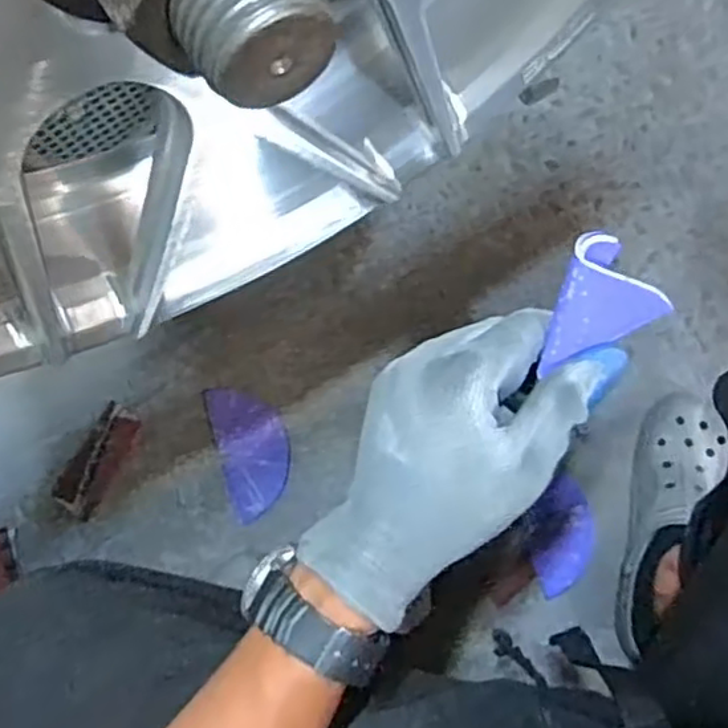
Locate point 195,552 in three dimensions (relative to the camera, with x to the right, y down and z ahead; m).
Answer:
(-0.173, 0.193, 0.823)

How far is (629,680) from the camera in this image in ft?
1.526

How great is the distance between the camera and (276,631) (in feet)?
1.144

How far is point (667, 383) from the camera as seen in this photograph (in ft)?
2.656

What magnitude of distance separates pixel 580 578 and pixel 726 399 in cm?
23.7

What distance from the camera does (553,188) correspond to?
0.906 metres

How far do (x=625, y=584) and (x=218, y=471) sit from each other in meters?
0.429

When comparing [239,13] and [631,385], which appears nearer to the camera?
[239,13]

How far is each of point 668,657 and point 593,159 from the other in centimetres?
61.4

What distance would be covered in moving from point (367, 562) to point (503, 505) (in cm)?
6.4

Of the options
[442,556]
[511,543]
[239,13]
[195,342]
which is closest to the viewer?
[239,13]

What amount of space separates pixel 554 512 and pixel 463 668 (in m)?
0.179

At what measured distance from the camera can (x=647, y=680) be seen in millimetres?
459

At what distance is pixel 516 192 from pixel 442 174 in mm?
90

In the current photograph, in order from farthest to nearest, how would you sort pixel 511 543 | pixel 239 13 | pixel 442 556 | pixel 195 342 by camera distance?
1. pixel 195 342
2. pixel 511 543
3. pixel 442 556
4. pixel 239 13

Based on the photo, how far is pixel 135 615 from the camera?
402mm

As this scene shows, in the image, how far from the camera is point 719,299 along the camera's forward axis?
852 millimetres

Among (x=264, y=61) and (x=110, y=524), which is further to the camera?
(x=110, y=524)

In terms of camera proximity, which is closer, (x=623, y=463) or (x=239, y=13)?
(x=239, y=13)

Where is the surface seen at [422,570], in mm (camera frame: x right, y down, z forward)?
(26, 90, 346)

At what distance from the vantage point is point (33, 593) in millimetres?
414

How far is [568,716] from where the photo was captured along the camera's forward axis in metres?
0.462

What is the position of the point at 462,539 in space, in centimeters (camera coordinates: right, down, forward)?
(4.3, 7.6, 34.4)
